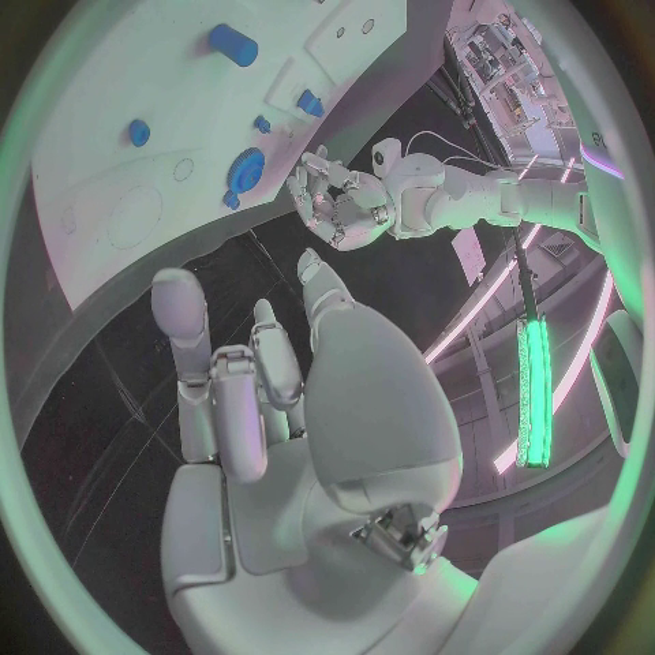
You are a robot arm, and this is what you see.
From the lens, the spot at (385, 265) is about 40 in away.
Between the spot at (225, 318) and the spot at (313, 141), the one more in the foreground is the spot at (313, 141).
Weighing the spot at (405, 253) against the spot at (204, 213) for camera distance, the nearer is the spot at (204, 213).
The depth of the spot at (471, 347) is 96 in.
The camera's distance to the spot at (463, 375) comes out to 97 in.
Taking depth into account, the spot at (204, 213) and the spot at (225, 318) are 23 in apart.
